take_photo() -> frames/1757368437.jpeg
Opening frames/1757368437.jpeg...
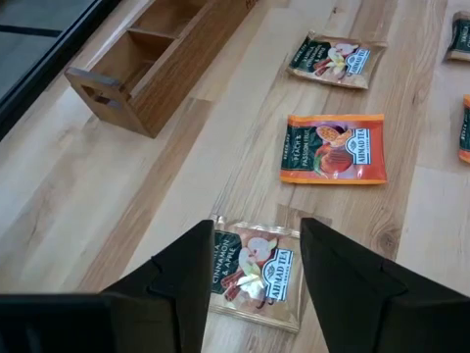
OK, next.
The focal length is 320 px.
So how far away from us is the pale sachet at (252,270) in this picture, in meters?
Depth: 0.210 m.

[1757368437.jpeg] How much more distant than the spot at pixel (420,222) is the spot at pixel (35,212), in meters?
I'd say 0.074 m.

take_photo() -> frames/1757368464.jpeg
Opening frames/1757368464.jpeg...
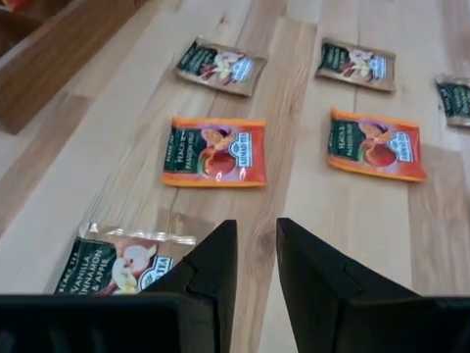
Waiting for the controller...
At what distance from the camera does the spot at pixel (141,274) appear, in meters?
The spot at pixel (141,274) sits about 0.187 m away.

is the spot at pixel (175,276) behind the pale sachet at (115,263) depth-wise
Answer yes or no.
No

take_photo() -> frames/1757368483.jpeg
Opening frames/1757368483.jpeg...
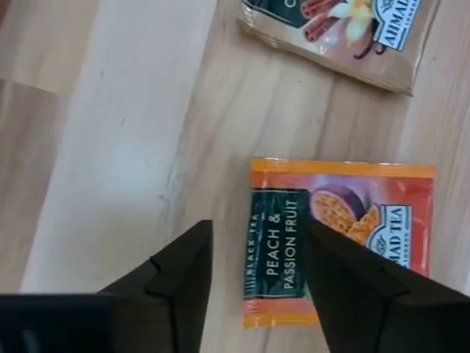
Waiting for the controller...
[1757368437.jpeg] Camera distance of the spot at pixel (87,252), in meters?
I'd say 0.247 m.

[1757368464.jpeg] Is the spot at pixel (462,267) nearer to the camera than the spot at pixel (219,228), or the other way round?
The spot at pixel (219,228) is the nearer one.

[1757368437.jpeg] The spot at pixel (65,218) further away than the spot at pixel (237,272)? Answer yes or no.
Yes

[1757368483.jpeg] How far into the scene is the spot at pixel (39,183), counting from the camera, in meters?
0.120 m, roughly.

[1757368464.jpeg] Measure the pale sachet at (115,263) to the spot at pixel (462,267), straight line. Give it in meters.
I get 0.222 m.

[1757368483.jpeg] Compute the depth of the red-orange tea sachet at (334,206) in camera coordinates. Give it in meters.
0.126 m from the camera.

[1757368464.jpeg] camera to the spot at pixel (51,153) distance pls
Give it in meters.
Roughly 0.238 m.

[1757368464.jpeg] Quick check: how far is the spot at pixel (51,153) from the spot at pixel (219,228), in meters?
Somewhere around 0.198 m.

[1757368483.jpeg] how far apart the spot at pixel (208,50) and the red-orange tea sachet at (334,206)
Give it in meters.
About 0.079 m.

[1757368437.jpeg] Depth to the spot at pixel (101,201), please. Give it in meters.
That's 0.271 m.

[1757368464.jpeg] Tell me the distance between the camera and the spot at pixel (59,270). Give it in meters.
Approximately 0.190 m.

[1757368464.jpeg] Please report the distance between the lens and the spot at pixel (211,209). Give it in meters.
Approximately 0.220 m.

